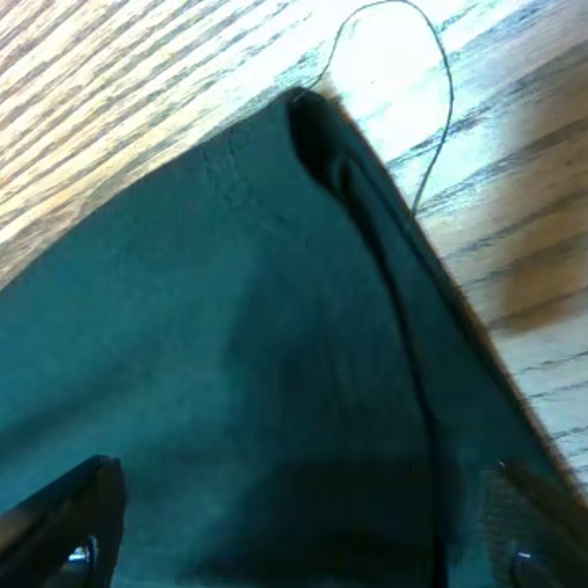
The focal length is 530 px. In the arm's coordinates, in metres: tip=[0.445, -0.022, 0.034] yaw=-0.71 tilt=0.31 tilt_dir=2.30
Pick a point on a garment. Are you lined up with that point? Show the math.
Garment: pixel (231, 343)
Spot straight below the gripper: (344, 389)
Error right in the picture ≈ -0.029 m
Error up in the picture ≈ 0.007 m
Picture right, in the arm's axes = (cos(yaw), sin(yaw)) = (cos(-0.71), sin(-0.71)) = (0.758, -0.652)
Picture up, in the arm's axes = (-sin(yaw), cos(yaw)) = (0.652, 0.758)
Move = error right × picture right + error up × picture up = -0.029 × (0.758, -0.652) + 0.007 × (0.652, 0.758) = (-0.017, 0.024) m
Target = tip + move = (0.445, -0.022) + (-0.017, 0.024) = (0.428, 0.002) m
Length of the move = √((-0.017)² + 0.024²) = 0.029 m
Lined up (within 0.02 m)? 0.029 ≥ 0.02, so no
